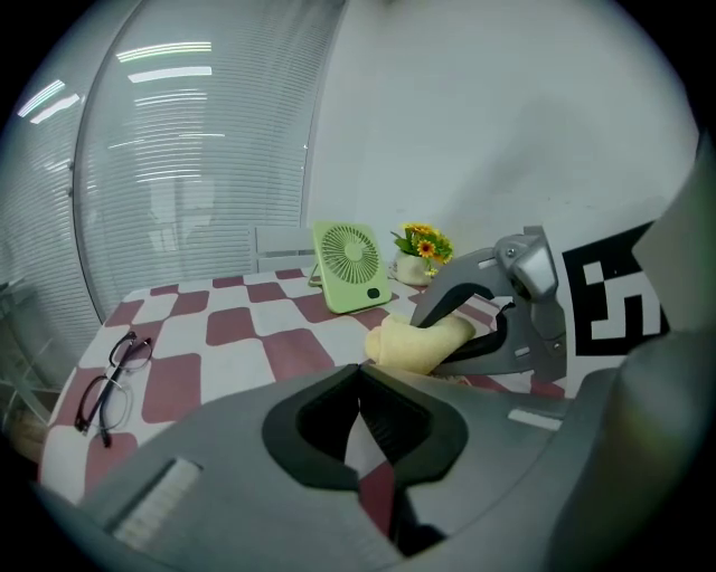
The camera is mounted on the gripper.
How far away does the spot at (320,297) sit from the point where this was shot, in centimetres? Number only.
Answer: 30
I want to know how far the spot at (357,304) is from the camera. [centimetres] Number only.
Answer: 27
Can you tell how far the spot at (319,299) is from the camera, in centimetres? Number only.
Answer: 29
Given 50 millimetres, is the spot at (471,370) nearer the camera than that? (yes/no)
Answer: No
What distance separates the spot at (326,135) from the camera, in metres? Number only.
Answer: 0.61
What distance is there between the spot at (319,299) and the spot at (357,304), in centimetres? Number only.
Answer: 7
